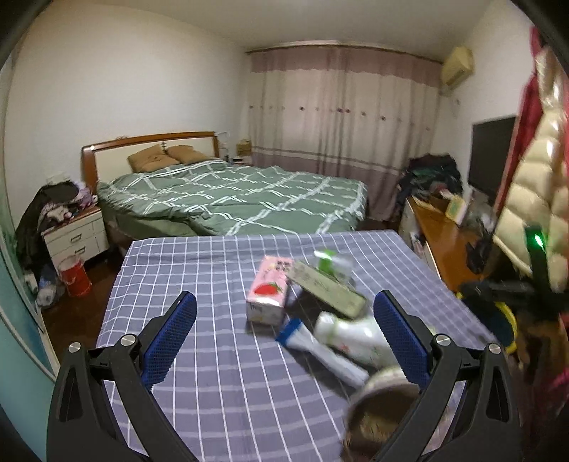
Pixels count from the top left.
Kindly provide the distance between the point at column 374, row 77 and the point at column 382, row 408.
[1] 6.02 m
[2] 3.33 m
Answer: 2
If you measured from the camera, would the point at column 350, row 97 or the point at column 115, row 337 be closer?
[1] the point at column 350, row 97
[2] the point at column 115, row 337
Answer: 2
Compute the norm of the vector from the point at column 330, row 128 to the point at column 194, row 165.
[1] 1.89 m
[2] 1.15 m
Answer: 1
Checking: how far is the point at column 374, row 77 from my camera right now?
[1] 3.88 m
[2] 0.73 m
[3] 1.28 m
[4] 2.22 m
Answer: 4
